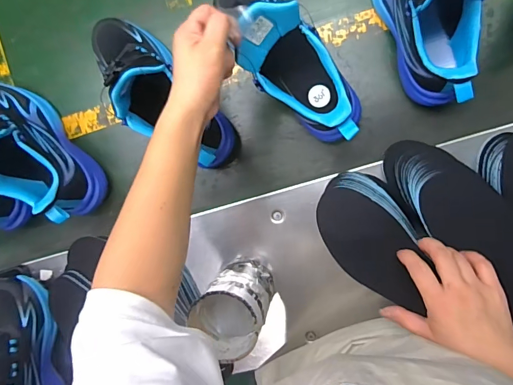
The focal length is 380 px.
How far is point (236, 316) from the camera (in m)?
0.436
